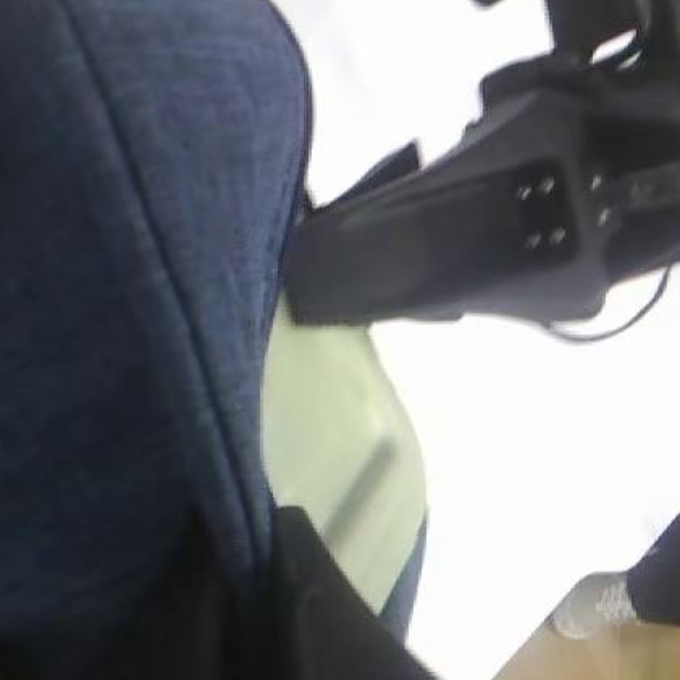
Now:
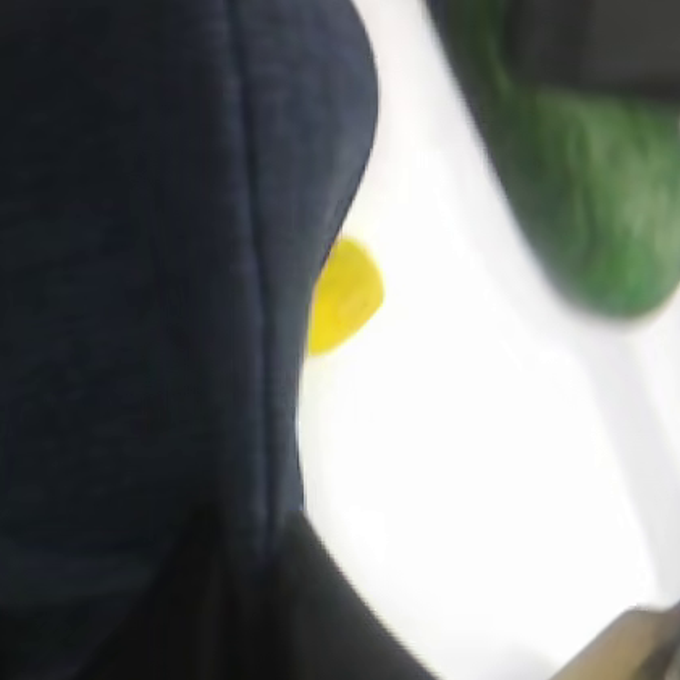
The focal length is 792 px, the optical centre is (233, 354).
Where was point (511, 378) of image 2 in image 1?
[410, 379]
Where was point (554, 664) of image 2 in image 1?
[508, 650]
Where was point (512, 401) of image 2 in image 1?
[416, 400]
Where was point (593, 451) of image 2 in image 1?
[511, 435]
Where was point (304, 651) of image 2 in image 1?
on the gripper
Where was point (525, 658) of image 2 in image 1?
[475, 649]
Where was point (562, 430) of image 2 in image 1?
[474, 420]
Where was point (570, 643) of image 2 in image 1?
[522, 627]
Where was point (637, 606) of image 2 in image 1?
[587, 580]
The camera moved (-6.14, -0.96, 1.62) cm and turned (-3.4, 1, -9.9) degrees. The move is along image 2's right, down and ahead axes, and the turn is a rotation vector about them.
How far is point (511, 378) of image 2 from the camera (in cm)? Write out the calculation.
Match in image 1: (410, 379)
Lens distortion: small
Without the rotation = (410, 379) rotated by (3.4, -1, 9.9) degrees = (393, 361)
Parallax in x = 393 - 511 = -118 px
Pixels from centre = 393 - 233 = 160 px
Depth = (focal length × move right - pixels from centre × move ahead) / parallax = (792 × (-6.14) - 160 × 1.62) / (-118) = (-4862.88 - 259.2) / (-118) = -5122.08 / (-118) = 43.4 cm
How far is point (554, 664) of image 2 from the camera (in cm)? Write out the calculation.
Match in image 1: (508, 650)
Lens distortion: small
Without the rotation = (508, 650) rotated by (3.4, -1, 9.9) degrees = (438, 637)
Parallax in x = 438 - 554 = -116 px
Pixels from centre = 438 - 233 = 205 px
Depth = (focal length × move right - pixels from centre × move ahead) / parallax = (792 × (-6.14) - 205 × 1.62) / (-116) = (-4862.88 - 332.1) / (-116) = -5194.98 / (-116) = 44.8 cm
